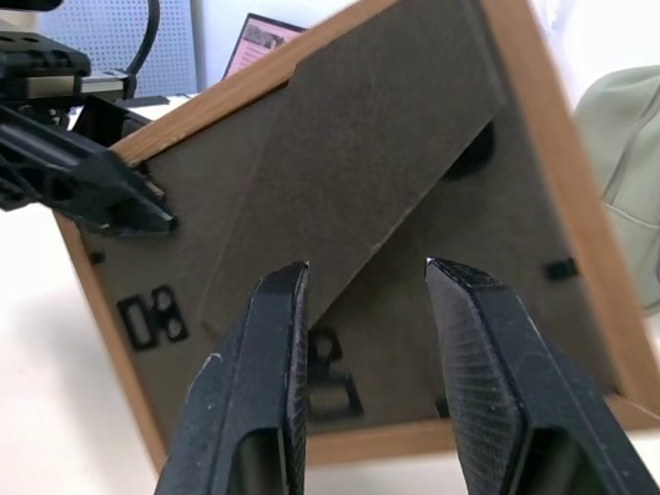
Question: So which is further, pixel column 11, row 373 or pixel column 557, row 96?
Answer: Pixel column 11, row 373.

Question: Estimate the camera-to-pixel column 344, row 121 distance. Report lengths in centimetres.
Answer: 13 cm.

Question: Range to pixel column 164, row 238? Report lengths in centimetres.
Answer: 17 cm.

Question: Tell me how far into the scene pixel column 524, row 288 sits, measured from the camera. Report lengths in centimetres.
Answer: 13 cm.

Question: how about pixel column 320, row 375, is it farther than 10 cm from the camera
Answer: Yes.

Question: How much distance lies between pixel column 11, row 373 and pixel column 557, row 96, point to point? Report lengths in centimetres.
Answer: 30 cm.

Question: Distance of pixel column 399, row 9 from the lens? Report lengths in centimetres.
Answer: 12 cm.

